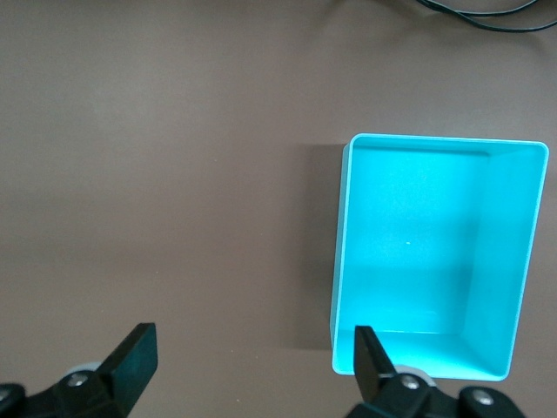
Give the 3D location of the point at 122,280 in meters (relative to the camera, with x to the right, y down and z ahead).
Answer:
(-0.256, 0.114, 0.542)

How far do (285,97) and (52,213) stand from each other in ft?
1.326

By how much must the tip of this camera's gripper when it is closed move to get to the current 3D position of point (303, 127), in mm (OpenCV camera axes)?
(44, -182, 333)

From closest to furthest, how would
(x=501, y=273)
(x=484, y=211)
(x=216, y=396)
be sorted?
(x=501, y=273)
(x=484, y=211)
(x=216, y=396)

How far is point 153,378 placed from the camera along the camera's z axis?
22.53 inches

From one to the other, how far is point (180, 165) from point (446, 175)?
40.1cm

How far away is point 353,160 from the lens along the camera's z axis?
50.2 centimetres

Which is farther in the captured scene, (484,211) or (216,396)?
(216,396)

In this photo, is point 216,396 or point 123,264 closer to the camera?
point 123,264

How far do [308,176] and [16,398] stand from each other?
17.34 inches

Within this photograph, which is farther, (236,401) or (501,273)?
(236,401)

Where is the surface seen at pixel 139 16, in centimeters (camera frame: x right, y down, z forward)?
(-19.9, -27.5, 47.2)

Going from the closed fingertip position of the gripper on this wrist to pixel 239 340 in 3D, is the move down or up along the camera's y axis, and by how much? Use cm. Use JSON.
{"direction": "down", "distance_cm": 15.7}

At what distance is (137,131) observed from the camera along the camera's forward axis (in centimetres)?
50.0

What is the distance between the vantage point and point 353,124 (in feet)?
1.622

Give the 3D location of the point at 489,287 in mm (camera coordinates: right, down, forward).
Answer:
(305, 113, 487)

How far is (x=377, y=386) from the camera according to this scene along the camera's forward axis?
114 millimetres

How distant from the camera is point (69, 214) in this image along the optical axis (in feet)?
1.716

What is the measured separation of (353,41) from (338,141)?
0.141 m

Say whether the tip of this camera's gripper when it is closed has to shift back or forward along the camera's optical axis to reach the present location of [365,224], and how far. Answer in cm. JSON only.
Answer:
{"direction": "forward", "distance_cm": 35.5}

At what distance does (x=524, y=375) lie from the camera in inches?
22.11

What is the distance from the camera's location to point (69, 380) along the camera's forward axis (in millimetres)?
104

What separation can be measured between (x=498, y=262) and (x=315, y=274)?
0.261m

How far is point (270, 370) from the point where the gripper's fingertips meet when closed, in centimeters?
45.5

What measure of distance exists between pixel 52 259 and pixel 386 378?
585 millimetres

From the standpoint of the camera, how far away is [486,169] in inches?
19.72

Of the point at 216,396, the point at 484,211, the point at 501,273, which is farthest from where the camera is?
the point at 216,396
